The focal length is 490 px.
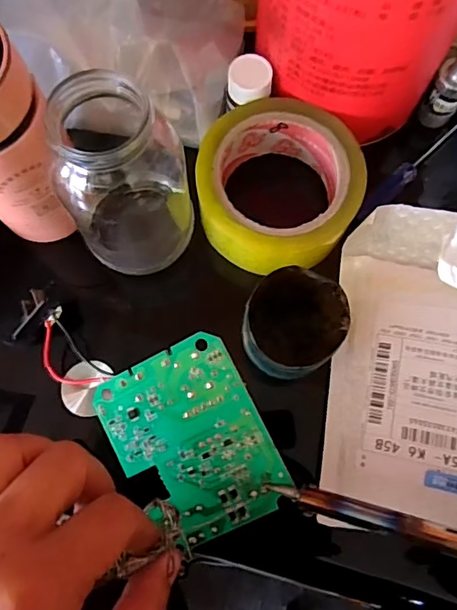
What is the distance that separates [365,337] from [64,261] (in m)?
0.263

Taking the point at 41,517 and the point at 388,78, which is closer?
the point at 41,517

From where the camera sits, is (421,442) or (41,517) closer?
(41,517)

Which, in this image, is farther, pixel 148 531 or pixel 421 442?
pixel 421 442

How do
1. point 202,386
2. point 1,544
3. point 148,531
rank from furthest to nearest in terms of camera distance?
point 202,386, point 148,531, point 1,544

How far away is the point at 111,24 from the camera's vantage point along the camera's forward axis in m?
0.300

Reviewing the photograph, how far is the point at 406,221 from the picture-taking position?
0.319 metres

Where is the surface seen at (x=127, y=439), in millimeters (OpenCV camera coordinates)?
(-56, 75, 276)

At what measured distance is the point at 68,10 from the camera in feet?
0.973

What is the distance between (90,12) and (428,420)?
320 millimetres

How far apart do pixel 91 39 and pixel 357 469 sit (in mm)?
302

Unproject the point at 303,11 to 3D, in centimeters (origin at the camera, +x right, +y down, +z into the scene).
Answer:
(4.0, -15.7, 25.7)

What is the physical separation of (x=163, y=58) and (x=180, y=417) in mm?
218

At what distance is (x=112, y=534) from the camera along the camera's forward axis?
0.192 m

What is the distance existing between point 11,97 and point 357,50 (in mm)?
183

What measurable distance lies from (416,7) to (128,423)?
0.859 ft

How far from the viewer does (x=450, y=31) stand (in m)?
0.287

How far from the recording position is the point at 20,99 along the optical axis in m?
0.238

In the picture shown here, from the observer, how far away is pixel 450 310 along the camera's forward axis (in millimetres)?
311

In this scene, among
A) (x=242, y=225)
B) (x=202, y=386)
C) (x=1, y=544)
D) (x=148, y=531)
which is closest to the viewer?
(x=1, y=544)

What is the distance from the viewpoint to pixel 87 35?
0.296 metres

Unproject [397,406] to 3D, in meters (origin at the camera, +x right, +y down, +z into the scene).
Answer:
(0.101, 0.061, 0.294)

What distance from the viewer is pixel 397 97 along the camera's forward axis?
0.310 meters
